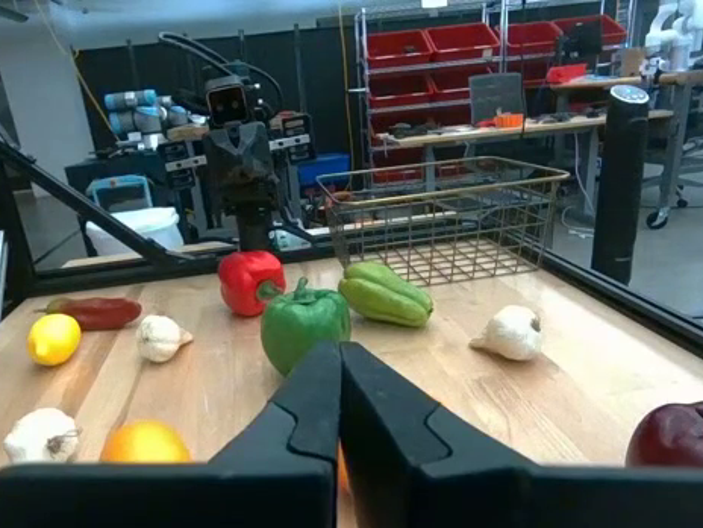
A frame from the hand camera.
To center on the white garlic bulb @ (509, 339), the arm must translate right.
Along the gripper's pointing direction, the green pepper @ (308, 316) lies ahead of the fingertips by 0.27 meters.
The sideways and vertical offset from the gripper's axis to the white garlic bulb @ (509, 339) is 0.17 meters right and 0.14 meters down.
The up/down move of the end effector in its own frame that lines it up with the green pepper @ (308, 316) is 0.12 meters down.
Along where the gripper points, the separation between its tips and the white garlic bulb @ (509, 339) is 0.28 meters.
